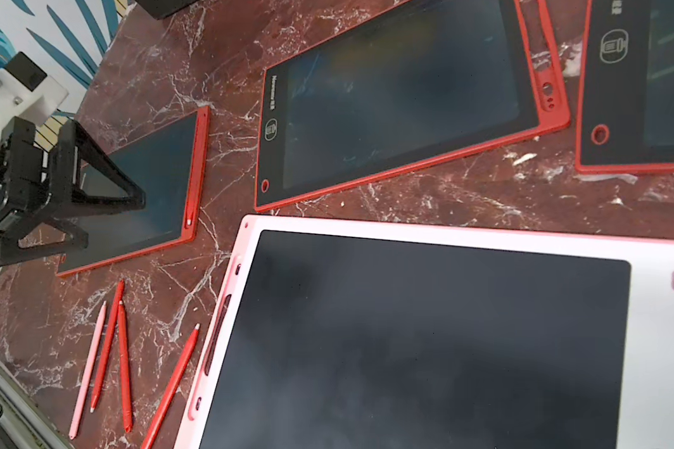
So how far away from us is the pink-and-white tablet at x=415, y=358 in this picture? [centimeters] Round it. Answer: 24 centimeters
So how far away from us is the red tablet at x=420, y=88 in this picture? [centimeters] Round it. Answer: 31 centimeters
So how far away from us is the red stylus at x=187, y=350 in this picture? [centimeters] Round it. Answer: 35 centimeters
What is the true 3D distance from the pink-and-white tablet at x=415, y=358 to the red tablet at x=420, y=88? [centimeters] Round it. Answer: 18 centimeters
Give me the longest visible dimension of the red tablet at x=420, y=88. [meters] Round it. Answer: 0.22 meters
